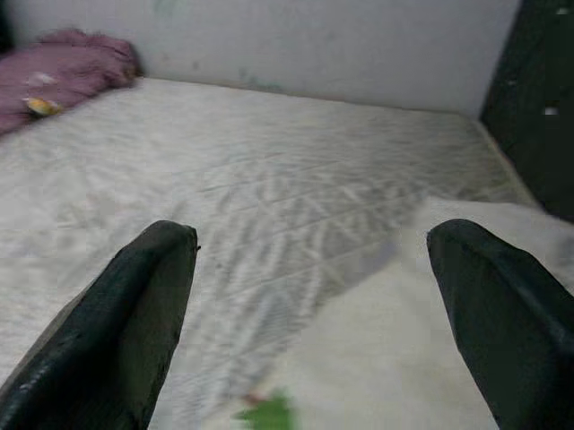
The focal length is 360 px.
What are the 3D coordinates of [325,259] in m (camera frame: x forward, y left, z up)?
(0.595, -0.063, -0.079)

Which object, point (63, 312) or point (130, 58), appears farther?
point (130, 58)

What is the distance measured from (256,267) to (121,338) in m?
0.51

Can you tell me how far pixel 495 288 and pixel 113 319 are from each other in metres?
0.07

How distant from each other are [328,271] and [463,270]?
1.609ft

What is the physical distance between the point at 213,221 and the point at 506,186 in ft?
2.12

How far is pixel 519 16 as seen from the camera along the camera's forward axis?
38.57 inches

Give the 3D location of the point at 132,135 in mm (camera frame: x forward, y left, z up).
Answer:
(937, 393, 191)

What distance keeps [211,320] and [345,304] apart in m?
0.20

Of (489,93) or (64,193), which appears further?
(489,93)

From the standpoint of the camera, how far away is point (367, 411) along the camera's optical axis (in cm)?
24.9

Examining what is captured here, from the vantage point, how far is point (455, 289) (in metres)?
0.09

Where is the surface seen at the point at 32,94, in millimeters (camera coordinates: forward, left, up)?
(1036, 714, 327)

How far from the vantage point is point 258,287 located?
21.08 inches

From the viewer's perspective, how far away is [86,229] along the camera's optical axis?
0.62 meters

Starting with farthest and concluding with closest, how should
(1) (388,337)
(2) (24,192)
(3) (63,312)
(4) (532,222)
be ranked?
1. (2) (24,192)
2. (4) (532,222)
3. (1) (388,337)
4. (3) (63,312)

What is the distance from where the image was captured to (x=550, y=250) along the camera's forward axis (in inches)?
14.90

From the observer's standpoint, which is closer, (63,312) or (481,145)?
(63,312)

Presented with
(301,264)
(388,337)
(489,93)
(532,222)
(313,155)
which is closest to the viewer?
(388,337)

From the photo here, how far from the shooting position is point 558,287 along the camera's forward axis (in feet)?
0.22

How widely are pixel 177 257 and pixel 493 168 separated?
3.170 feet

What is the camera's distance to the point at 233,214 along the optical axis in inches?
26.82

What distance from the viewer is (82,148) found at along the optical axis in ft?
2.85
